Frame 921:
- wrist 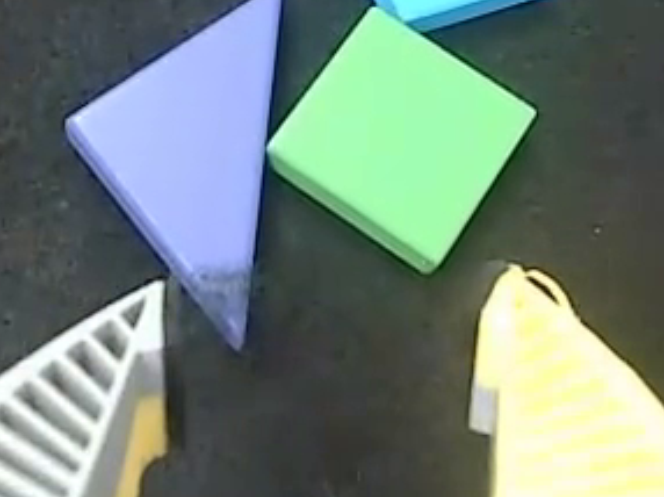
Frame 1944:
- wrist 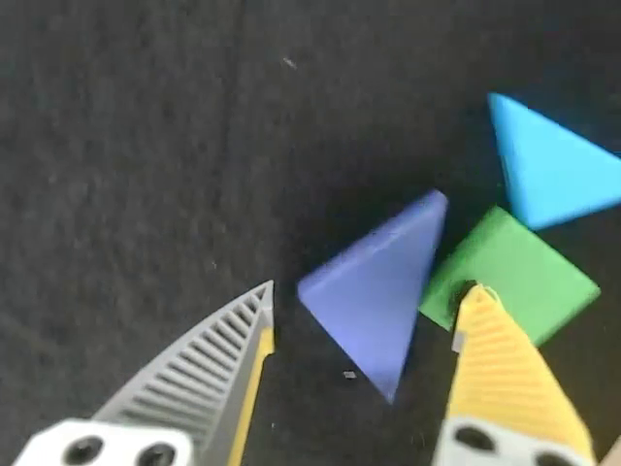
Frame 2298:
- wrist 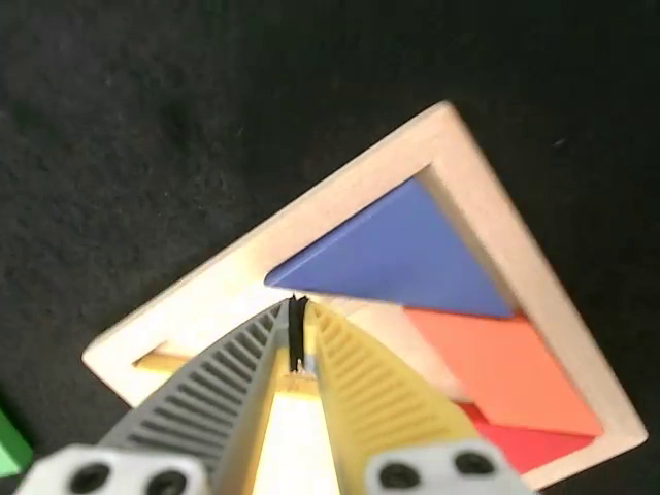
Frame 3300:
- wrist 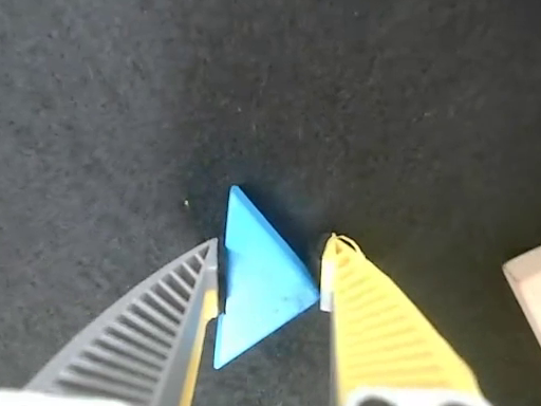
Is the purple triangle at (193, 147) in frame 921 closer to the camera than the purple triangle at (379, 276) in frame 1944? no
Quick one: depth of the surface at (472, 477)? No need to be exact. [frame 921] 176 millimetres
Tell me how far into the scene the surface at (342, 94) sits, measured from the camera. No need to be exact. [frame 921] 181 millimetres
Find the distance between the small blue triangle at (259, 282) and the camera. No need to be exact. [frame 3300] 111 millimetres
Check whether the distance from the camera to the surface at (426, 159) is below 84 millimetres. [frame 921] no
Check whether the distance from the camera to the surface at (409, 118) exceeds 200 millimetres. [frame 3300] no
